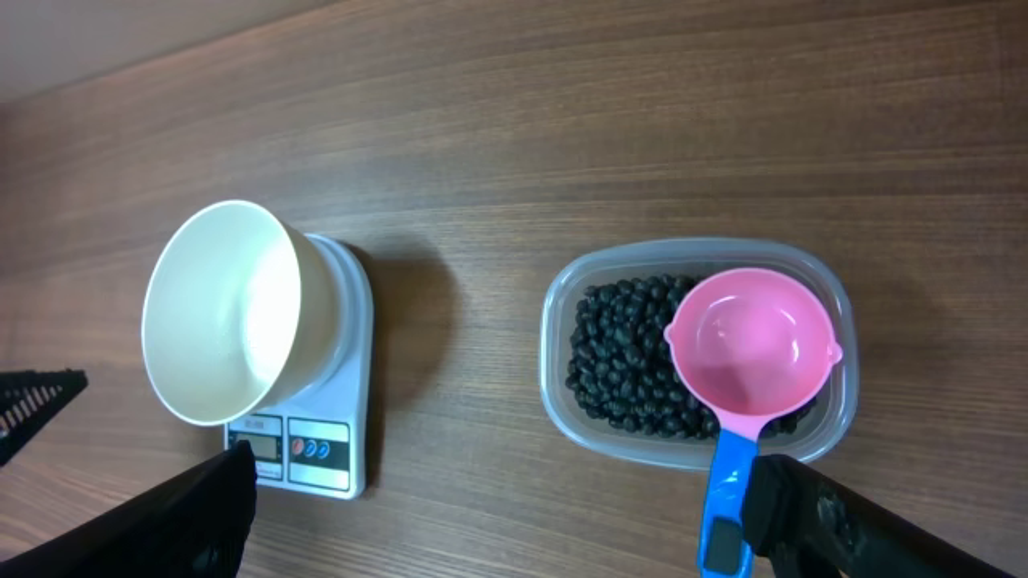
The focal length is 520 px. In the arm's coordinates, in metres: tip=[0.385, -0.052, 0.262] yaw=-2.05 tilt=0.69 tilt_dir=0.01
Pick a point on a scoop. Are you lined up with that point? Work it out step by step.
Scoop: pixel (747, 334)
Where the gripper would land if it went straight down: (648, 412)
Offset right in the picture ≈ 0.053 m
Offset up in the picture ≈ 0.042 m
Picture right, in the arm's axes = (cos(yaw), sin(yaw)) = (cos(-2.05), sin(-2.05)) = (-0.461, -0.887)
Picture up, in the arm's axes = (-sin(yaw), cos(yaw)) = (0.887, -0.461)
Move = offset right × picture right + offset up × picture up = 0.053 × (-0.461, -0.887) + 0.042 × (0.887, -0.461) = (0.013, -0.066) m
Target = tip + move = (0.385, -0.052) + (0.013, -0.066) = (0.398, -0.118) m
Distance to move = √(0.013² + (-0.066)²) = 0.067 m
Lined up (within 0.02 m)? 0.067 ≥ 0.02, so no
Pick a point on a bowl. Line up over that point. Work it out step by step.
Bowl: pixel (697, 257)
Where the gripper would land if it went straight down: (648, 412)
Offset right in the picture ≈ 0.031 m
Offset up in the picture ≈ 0.085 m
Picture right, in the arm's axes = (cos(yaw), sin(yaw)) = (cos(-2.05), sin(-2.05)) = (-0.461, -0.887)
Picture up, in the arm's axes = (-sin(yaw), cos(yaw)) = (0.887, -0.461)
Move = offset right × picture right + offset up × picture up = 0.031 × (-0.461, -0.887) + 0.085 × (0.887, -0.461) = (0.061, -0.067) m
Target = tip + move = (0.385, -0.052) + (0.061, -0.067) = (0.446, -0.119) m
Distance to move = √(0.061² + (-0.067)²) = 0.091 m
Lined up before the move (within 0.02 m)? 0.091 ≥ 0.02, so no
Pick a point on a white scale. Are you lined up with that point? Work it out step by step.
White scale: pixel (305, 434)
Where the gripper would land if it went straight down: (648, 412)
Offset right in the picture ≈ -0.284 m
Offset up in the picture ≈ -0.029 m
Picture right, in the arm's axes = (cos(yaw), sin(yaw)) = (cos(-2.05), sin(-2.05)) = (-0.461, -0.887)
Picture up, in the arm's axes = (-sin(yaw), cos(yaw)) = (0.887, -0.461)
Move = offset right × picture right + offset up × picture up = -0.284 × (-0.461, -0.887) + (-0.029) × (0.887, -0.461) = (0.105, 0.265) m
Target = tip + move = (0.385, -0.052) + (0.105, 0.265) = (0.490, 0.213) m
Distance to move = √(0.105² + 0.265²) = 0.285 m
Lined up (within 0.02 m)? 0.285 ≥ 0.02, so no
